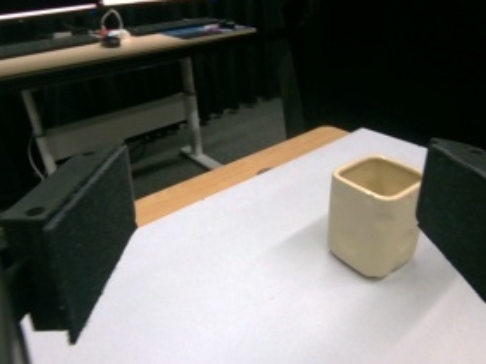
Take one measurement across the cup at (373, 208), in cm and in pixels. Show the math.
True size: about 13.7 cm
Edge pixels: (370, 277), (377, 155)
Apparent size = sqrt((377 - 370)^2 + (277 - 155)^2) = 122 px
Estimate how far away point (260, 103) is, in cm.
286.4
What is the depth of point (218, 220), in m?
0.521
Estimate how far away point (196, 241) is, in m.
0.486
